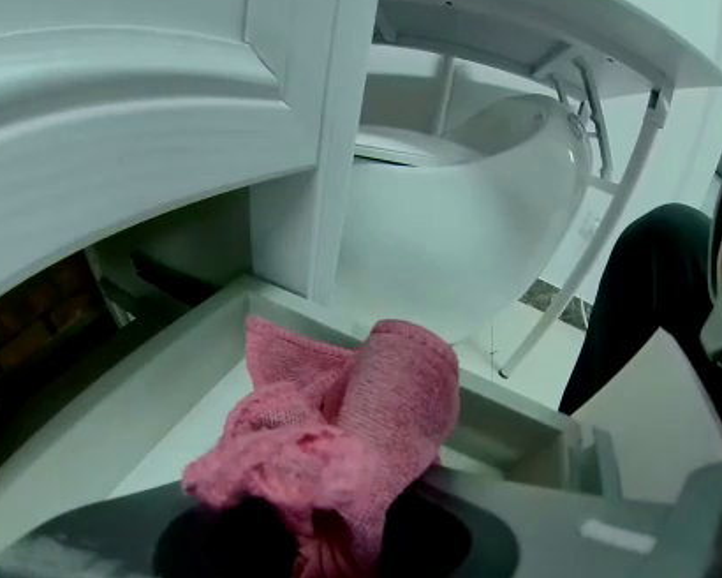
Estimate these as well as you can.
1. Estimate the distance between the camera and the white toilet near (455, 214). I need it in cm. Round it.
About 44cm.
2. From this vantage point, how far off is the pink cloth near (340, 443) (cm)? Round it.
About 7cm.
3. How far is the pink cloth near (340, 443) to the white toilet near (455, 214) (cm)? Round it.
About 44cm.
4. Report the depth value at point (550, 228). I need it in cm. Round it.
About 47cm.
